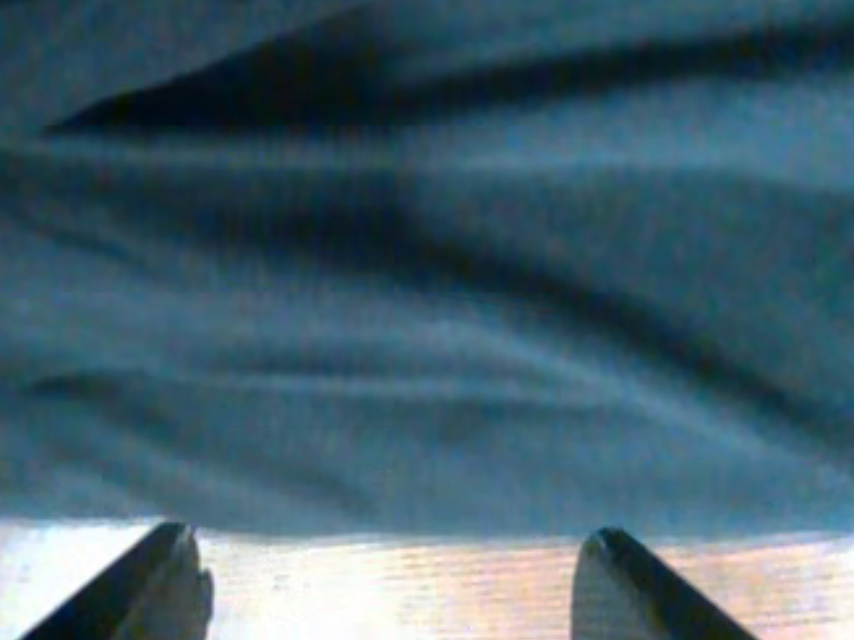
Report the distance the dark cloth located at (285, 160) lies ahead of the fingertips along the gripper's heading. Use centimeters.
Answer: 7.9
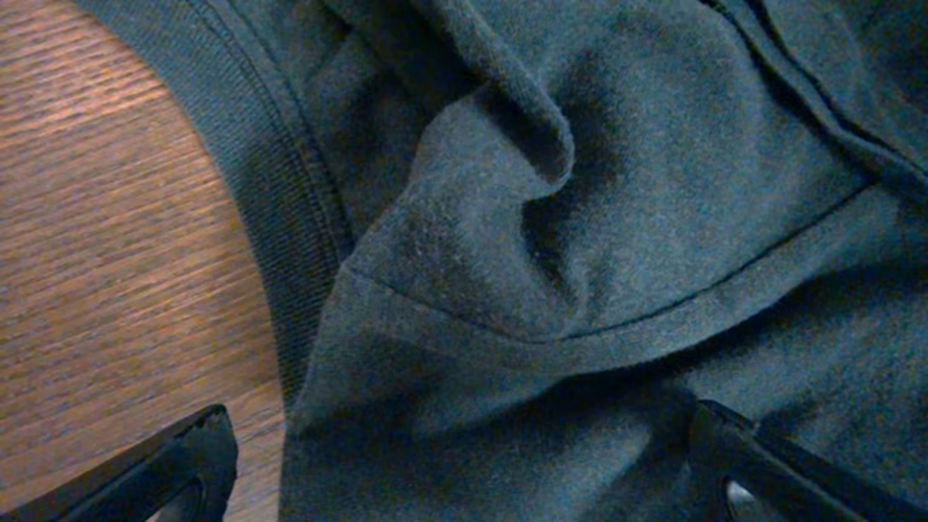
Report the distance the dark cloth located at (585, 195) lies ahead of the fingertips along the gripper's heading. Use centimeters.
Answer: 2.5
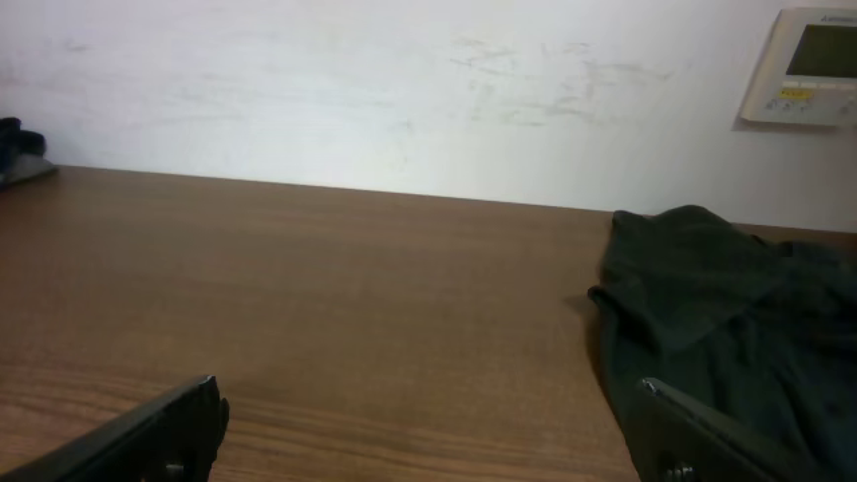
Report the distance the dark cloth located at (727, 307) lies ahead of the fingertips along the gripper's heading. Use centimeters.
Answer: 26.8
